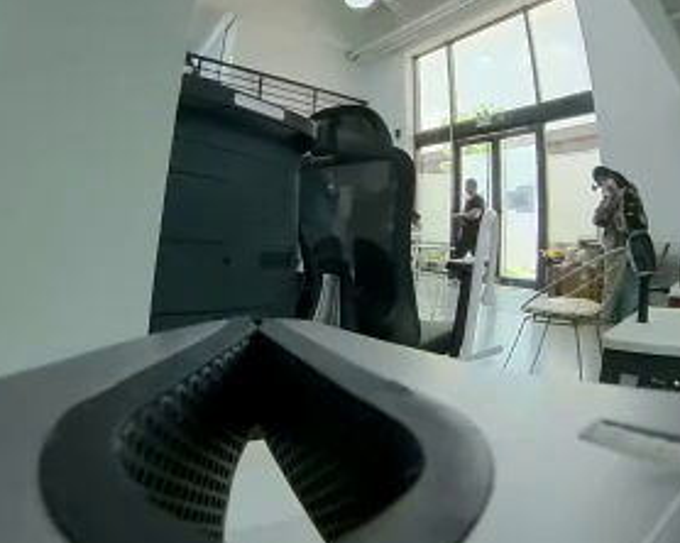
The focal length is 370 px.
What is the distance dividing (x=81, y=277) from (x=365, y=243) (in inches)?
37.59

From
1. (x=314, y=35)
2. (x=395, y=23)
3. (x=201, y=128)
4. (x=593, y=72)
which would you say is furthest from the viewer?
(x=314, y=35)

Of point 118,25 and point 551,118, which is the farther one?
point 551,118

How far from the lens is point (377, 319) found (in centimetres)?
110.5

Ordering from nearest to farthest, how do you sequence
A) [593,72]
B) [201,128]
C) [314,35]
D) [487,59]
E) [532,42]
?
[201,128], [593,72], [532,42], [487,59], [314,35]

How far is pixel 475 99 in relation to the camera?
549.4 centimetres

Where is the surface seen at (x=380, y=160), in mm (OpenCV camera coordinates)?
(117, -296, 990)

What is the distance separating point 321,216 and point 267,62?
5.797 meters

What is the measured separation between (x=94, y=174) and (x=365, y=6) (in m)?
7.416

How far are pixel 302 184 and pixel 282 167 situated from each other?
378 millimetres

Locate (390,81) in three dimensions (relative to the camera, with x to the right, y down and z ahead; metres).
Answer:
(1.088, -3.531, 6.508)

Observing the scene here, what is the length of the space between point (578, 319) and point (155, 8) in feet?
6.382

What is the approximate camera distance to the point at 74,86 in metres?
0.136

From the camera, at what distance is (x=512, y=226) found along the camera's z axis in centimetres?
547.0

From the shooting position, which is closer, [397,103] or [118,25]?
[118,25]

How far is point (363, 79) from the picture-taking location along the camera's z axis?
703.9 centimetres

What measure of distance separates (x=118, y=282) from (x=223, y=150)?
20.92 inches

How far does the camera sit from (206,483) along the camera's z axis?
0.288 ft

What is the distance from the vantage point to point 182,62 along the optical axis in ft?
0.549

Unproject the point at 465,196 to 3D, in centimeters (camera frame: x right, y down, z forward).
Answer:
(202.2, -109.7, 586.4)

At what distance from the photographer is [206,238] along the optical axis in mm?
645

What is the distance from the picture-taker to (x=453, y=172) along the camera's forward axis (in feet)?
19.532

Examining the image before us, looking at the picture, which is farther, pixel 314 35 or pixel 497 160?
pixel 314 35
